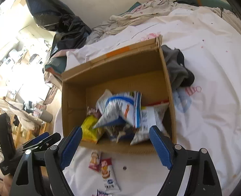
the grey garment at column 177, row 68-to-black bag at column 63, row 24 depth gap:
46.8 cm.
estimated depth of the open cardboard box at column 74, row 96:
30.4 cm.
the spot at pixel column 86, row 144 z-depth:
22.1 cm.
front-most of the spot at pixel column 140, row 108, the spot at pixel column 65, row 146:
The spot at pixel column 65, row 146.
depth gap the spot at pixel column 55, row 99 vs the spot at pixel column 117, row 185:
164.3 cm.
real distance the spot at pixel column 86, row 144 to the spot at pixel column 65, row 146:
17.1 cm.
